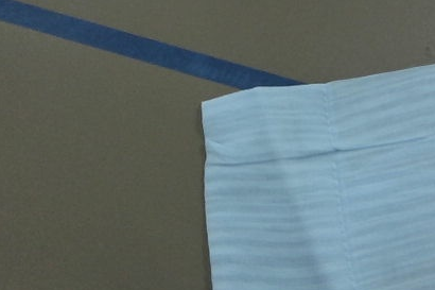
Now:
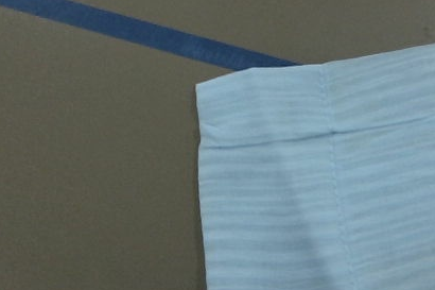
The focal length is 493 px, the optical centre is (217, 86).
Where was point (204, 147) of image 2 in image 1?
[210, 163]
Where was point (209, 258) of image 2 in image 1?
[215, 272]
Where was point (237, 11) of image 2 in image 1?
[242, 29]
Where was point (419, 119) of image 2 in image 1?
[421, 138]
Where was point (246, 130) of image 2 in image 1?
[251, 147]
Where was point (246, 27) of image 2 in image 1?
[251, 45]
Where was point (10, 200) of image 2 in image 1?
[19, 215]
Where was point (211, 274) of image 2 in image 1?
[218, 288]
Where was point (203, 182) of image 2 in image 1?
[209, 198]
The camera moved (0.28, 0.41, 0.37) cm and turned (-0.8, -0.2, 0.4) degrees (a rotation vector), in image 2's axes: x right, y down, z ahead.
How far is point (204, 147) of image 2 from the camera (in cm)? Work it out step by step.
Match in image 1: (210, 163)
Lens distortion: small
Corrected for the turn = (210, 163) rotated by (0.8, 0.2, -0.4) degrees = (212, 156)
Parallax in y = 156 − 147 = 9 px, too small to triangulate
Depth by eye ≈ 17.7 cm
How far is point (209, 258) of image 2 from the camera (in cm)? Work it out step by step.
Match in image 1: (215, 272)
Lens distortion: small
Corrected for the turn = (215, 272) rotated by (0.8, 0.2, -0.4) degrees = (218, 264)
Parallax in x = 218 − 209 = 9 px, too small to triangulate
Depth by eye ≈ 16.4 cm
